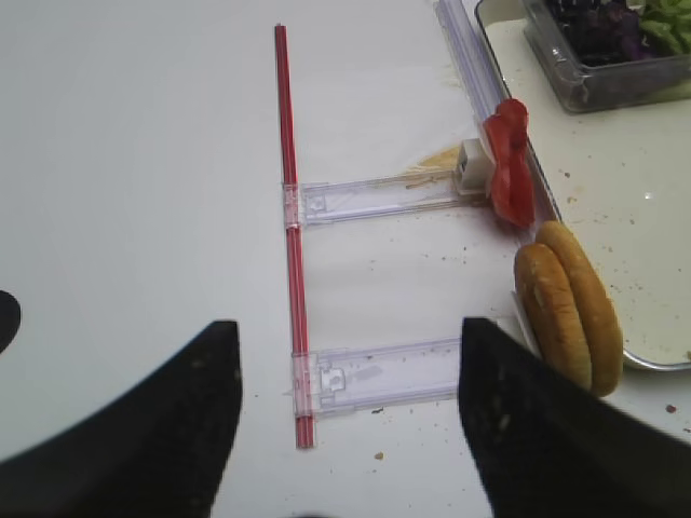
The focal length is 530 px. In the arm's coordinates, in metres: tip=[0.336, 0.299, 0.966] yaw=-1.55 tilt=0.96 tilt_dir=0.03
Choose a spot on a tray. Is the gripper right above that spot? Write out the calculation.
Tray: at (608, 162)
Spot straight below the gripper: (354, 494)
Gap right in the picture ~ 0.200 m
Gap up in the picture ~ 0.227 m
Picture right, in the arm's axes = (cos(yaw), sin(yaw)) = (cos(-1.55), sin(-1.55)) = (0.021, -1.000)
Picture up, in the arm's axes = (-sin(yaw), cos(yaw)) = (1.000, 0.021)
Move = gap right * picture right + gap up * picture up = 0.200 * (0.021, -1.000) + 0.227 * (1.000, 0.021) = (0.231, -0.195) m
Goal = tip + move = (0.336, 0.299) + (0.231, -0.195) = (0.567, 0.104) m
Length of the move = sqrt(0.231**2 + (-0.195)**2) = 0.302 m
Lined up (within 0.02 m)? 0.302 >= 0.02, so no
